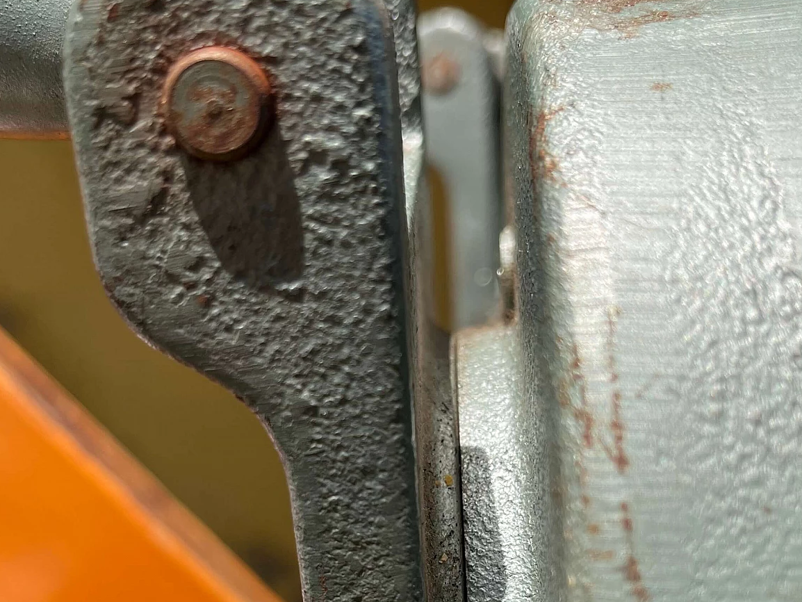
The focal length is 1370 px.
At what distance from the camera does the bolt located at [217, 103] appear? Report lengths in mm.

About 152 millimeters.

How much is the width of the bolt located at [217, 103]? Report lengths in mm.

Looks like 13 millimeters.

